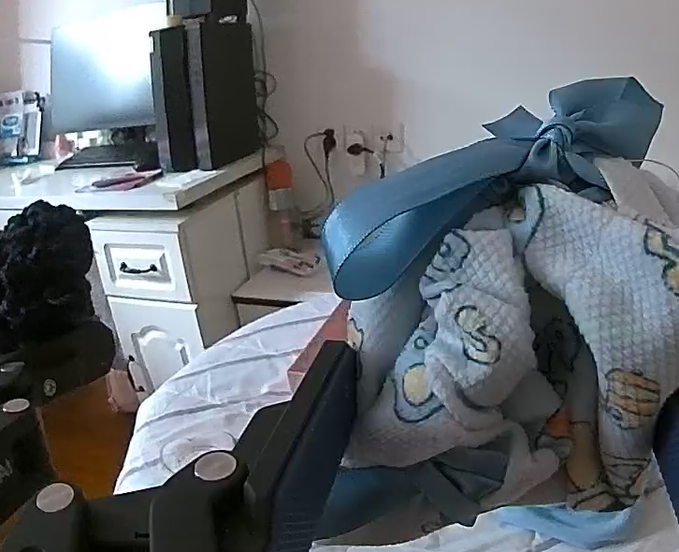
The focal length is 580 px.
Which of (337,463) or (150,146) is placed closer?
(337,463)

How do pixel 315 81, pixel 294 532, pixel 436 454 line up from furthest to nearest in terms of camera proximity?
pixel 315 81 → pixel 436 454 → pixel 294 532

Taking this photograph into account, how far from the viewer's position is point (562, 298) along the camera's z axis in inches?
3.76

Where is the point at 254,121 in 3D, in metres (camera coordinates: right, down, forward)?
(-0.271, -0.459, 1.713)

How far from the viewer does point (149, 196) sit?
135.8 cm

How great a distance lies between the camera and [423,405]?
0.10 meters

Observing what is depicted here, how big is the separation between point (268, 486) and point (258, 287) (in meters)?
1.53

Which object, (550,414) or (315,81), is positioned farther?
(315,81)

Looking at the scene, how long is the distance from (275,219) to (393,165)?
394mm

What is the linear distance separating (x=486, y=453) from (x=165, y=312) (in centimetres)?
145.0

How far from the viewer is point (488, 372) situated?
0.303 feet

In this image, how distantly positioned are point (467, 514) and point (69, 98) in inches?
85.22

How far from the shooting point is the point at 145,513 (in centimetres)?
8.0

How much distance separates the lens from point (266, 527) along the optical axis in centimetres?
7.4

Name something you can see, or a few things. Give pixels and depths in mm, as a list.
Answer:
- light blue printed baby blanket (575,314): 91 mm
- blue ribbon bow (557,148): 101 mm

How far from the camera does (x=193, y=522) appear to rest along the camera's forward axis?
7.2 centimetres

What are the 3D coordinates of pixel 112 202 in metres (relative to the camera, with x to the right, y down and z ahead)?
(-0.594, -0.168, 1.404)

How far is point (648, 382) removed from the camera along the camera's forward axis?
0.275 ft
